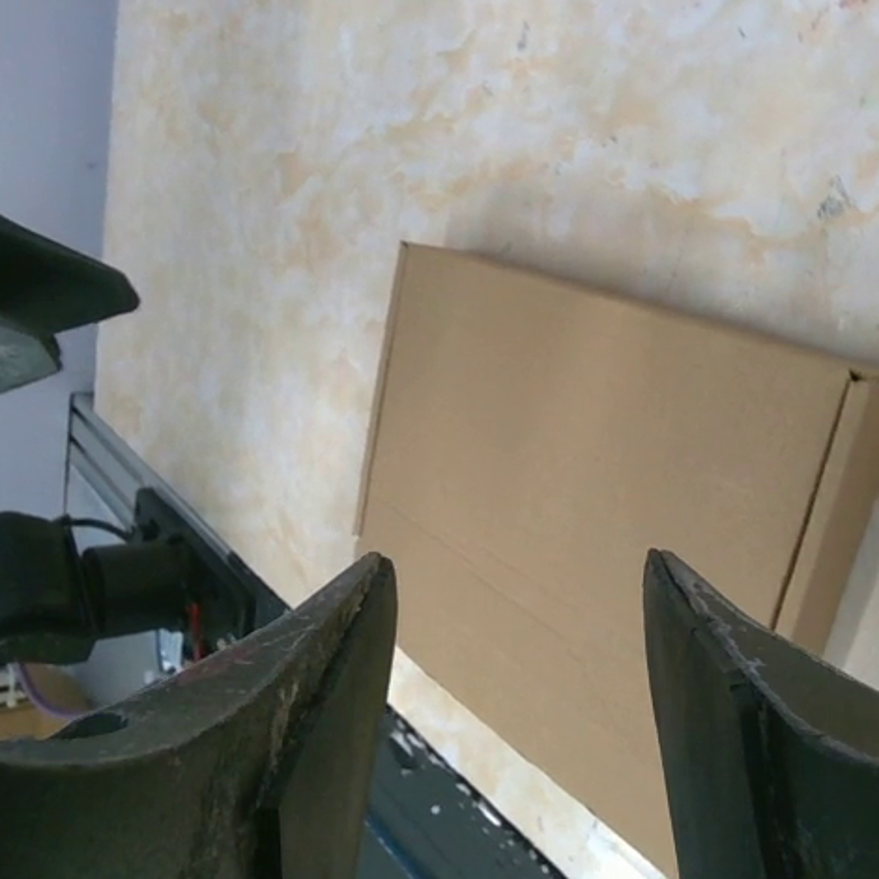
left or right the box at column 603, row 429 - right
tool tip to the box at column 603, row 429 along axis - 89 mm
